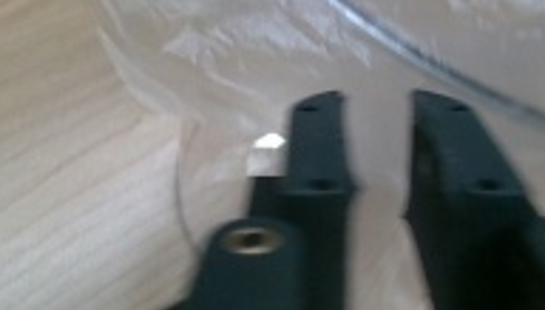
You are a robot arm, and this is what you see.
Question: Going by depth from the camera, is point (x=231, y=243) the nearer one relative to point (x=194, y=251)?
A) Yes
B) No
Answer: A

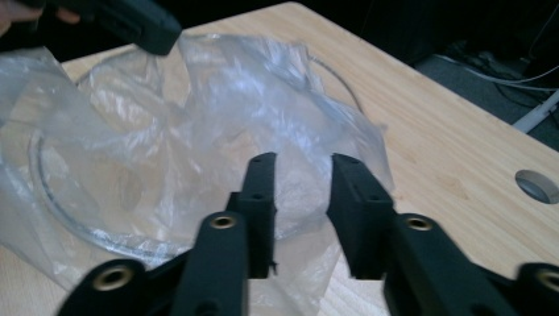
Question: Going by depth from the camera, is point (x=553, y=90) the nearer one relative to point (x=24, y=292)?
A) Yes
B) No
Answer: B

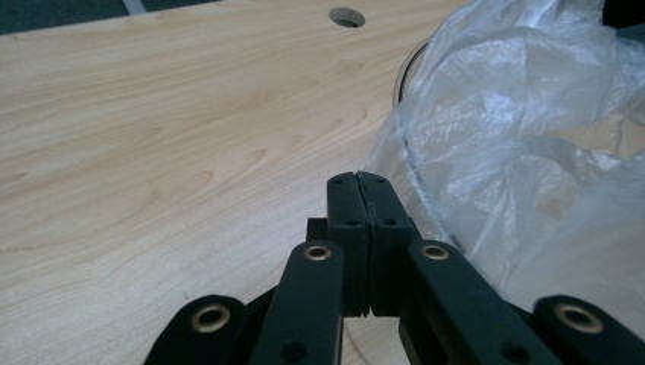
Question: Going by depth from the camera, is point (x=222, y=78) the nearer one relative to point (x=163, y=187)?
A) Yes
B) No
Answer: B

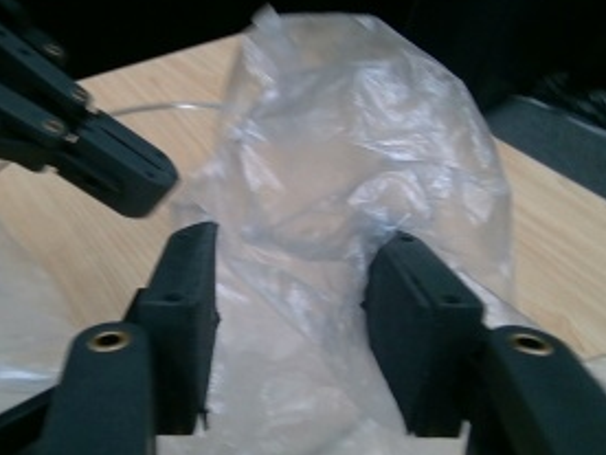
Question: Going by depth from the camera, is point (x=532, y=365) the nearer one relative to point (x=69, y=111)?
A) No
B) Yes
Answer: B

